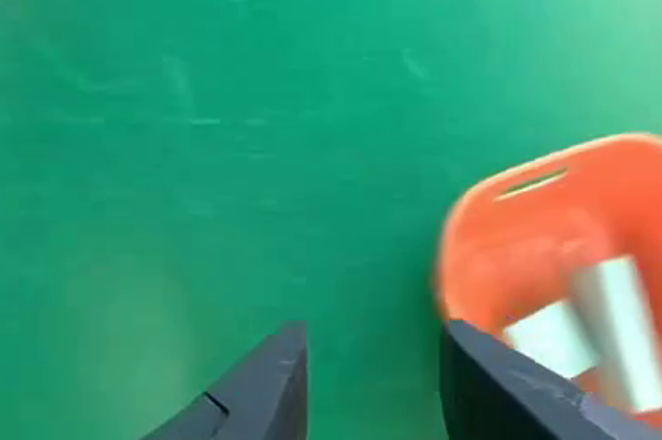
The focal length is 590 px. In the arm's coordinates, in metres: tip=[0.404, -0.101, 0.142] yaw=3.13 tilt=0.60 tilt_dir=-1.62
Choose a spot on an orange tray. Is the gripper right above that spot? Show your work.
Orange tray: at (614, 199)
Where the gripper would land: (349, 377)
Offset right in the picture ≈ 0.107 m
Offset up in the picture ≈ 0.070 m
Picture right, in the arm's axes = (cos(yaw), sin(yaw)) = (cos(3.13), sin(3.13)) = (-1.000, 0.012)
Picture up, in the arm's axes = (-sin(yaw), cos(yaw)) = (-0.012, -1.000)
Move = offset right * picture right + offset up * picture up = 0.107 * (-1.000, 0.012) + 0.070 * (-0.012, -1.000) = (-0.108, -0.069) m
New position = tip + move = (0.404, -0.101) + (-0.108, -0.069) = (0.296, -0.170) m
Distance to move = sqrt((-0.108)^2 + (-0.069)^2) = 0.128 m
Lined up (within 0.02 m)? 0.128 >= 0.02, so no
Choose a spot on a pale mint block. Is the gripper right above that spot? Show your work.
Pale mint block: at (611, 303)
Where the gripper would land: (349, 377)
Offset right in the picture ≈ 0.104 m
Offset up in the picture ≈ 0.028 m
Picture right, in the arm's axes = (cos(yaw), sin(yaw)) = (cos(3.13), sin(3.13)) = (-1.000, 0.012)
Picture up, in the arm's axes = (-sin(yaw), cos(yaw)) = (-0.012, -1.000)
Move = offset right * picture right + offset up * picture up = 0.104 * (-1.000, 0.012) + 0.028 * (-0.012, -1.000) = (-0.104, -0.027) m
New position = tip + move = (0.404, -0.101) + (-0.104, -0.027) = (0.300, -0.128) m
Distance to move = sqrt((-0.104)^2 + (-0.027)^2) = 0.107 m
Lined up (within 0.02 m)? 0.107 >= 0.02, so no
